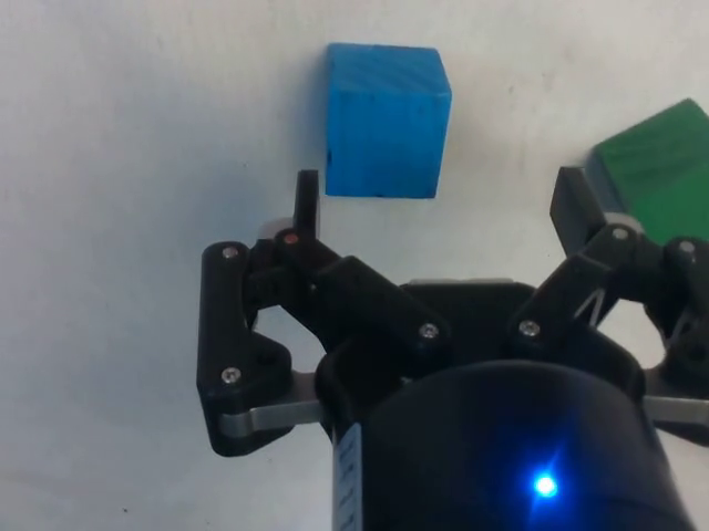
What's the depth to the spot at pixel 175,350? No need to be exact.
I'd say 43 centimeters.
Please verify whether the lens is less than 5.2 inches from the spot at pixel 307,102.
No
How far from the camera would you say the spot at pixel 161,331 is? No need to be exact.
The depth is 41 centimeters.
